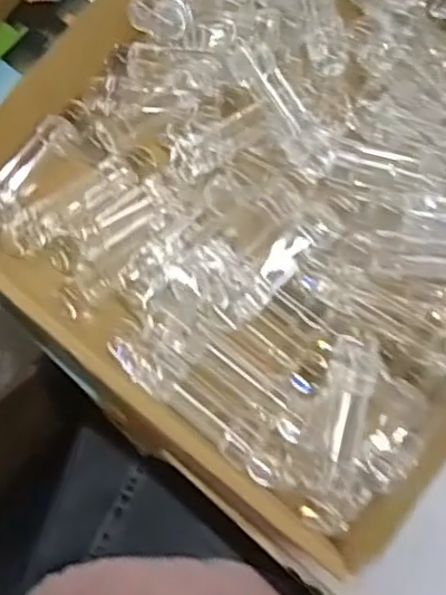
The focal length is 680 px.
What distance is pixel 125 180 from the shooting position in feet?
1.247

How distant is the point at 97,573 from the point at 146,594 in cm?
3.5

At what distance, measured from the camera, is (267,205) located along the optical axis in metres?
0.364

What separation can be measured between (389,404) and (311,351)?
4.6cm

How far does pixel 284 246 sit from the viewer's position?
364 mm

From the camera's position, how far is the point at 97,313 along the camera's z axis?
37.7 cm

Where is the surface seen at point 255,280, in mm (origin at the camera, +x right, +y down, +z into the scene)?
(17, -10, 365)

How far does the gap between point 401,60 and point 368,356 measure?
0.169 meters

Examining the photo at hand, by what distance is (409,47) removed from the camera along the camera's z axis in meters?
0.383

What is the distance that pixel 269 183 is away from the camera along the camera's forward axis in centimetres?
36.5

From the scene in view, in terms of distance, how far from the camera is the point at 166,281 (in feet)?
1.178

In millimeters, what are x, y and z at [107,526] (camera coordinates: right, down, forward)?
(-80, 152, 490)

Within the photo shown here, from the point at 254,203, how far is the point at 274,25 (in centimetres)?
10.9

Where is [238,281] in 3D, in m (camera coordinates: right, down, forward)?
(0.007, -0.010, 0.364)

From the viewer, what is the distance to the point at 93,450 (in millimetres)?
521

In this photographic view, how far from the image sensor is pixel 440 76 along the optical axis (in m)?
0.379
